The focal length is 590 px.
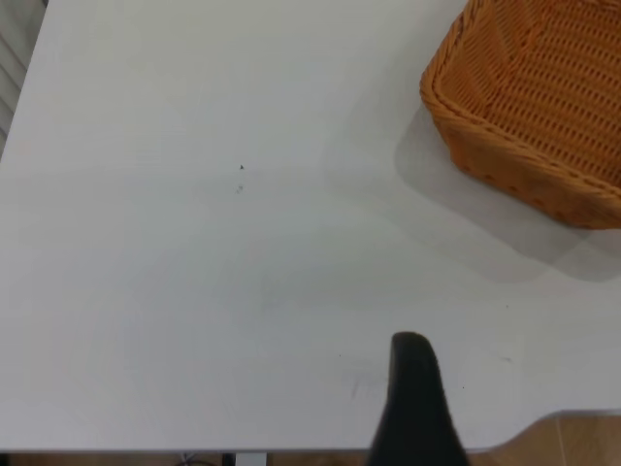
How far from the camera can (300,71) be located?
55.6cm

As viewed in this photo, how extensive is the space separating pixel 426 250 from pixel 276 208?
127 mm

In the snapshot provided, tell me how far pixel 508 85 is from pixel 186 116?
0.288 meters

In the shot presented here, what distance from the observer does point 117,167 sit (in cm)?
51.5

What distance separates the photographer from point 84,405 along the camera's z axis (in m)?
0.426

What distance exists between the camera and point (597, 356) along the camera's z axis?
16.74 inches

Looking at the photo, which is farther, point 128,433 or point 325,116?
point 325,116

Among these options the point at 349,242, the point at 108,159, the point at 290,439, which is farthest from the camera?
the point at 108,159

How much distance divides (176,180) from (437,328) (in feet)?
0.815

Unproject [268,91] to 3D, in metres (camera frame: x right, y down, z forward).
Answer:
(-0.045, -0.136, 0.546)

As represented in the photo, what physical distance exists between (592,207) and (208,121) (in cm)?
32.2

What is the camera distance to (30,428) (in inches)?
16.57

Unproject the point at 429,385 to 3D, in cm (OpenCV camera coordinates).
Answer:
(1.9, 2.5, 10.3)

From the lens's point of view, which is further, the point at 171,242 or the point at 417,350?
the point at 171,242

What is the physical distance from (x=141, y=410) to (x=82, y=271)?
124 mm

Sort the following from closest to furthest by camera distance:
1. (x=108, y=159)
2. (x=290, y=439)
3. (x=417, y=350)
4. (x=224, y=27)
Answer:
(x=417, y=350)
(x=290, y=439)
(x=108, y=159)
(x=224, y=27)

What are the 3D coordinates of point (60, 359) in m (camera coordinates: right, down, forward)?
(-0.189, 0.088, 0.442)

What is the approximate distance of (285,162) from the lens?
0.511 meters

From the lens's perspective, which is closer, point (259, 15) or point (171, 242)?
point (171, 242)

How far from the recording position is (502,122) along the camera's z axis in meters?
0.510

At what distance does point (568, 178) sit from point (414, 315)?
144 millimetres

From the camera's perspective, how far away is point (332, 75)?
0.552m

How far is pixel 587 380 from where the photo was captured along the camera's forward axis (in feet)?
1.372
